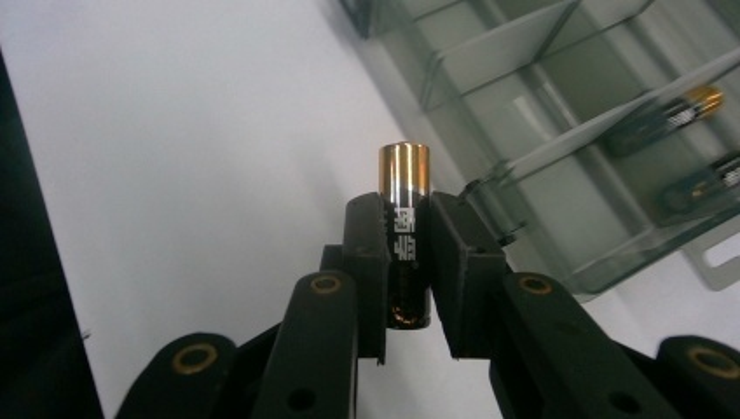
[request] Any idea how far the black-and-gold battery seen at (404, 217) is from the surface at (583, 248)? A rough figure will do.
[reply] 4 in
[request] depth of the black-and-gold battery seen at (404, 217)
A rough figure will do.
[reply] 4 in
[request] Looking at this photo, what's the depth of the surface at (276, 295)? A rough figure will do.
[reply] 6 in
[request] How much farther from the viewer is the surface at (465, 53) than the surface at (416, 182)? A rough figure will do.
[reply] 2 in
[request] What's the distance to the surface at (533, 348) from the camera position? A rough figure will do.
[reply] 2 in
[request] From this vantage point, how far off is the surface at (416, 369)? A rough figure will do.
[reply] 6 in
[request] Can you tell how far the surface at (583, 248) is from the camera? A rough figure will do.
[reply] 6 in
[request] Any idea how far the surface at (465, 53) is from the surface at (416, 182)? A rough figure will do.
[reply] 3 in
